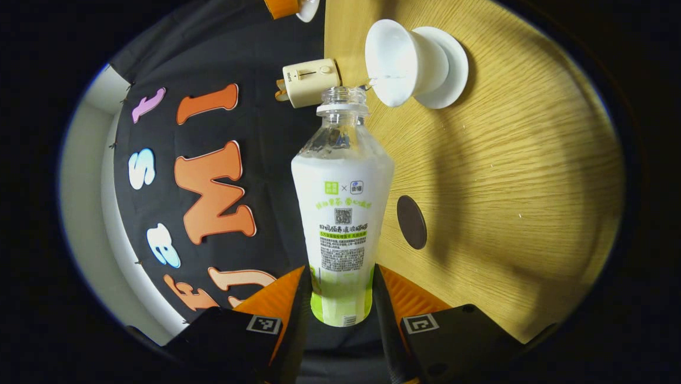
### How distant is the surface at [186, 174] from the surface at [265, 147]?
34.5 cm

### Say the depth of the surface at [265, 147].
58.1 cm

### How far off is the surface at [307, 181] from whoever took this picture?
9.1 cm

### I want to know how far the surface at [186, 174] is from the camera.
53.2 cm

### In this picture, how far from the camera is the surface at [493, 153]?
11.0 cm

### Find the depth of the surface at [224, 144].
55.4 cm

